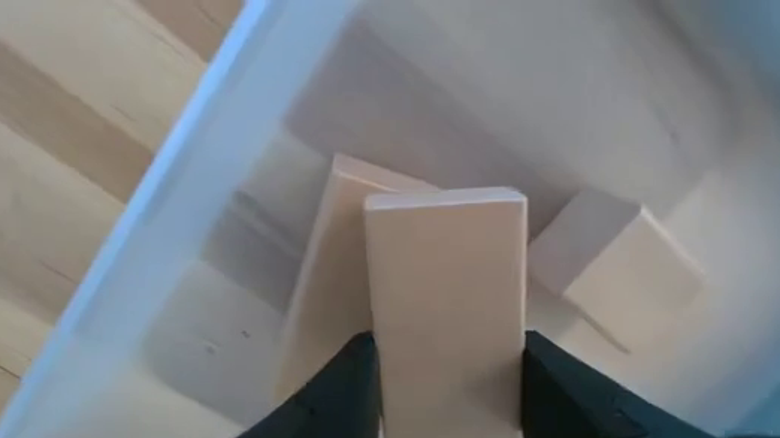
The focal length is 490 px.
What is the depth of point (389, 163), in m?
0.135
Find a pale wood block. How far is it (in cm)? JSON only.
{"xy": [327, 313], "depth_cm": 11.1}
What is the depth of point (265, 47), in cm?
12.1
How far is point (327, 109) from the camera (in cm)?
12.8
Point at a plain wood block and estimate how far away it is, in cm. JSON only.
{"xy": [447, 233], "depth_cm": 8.8}
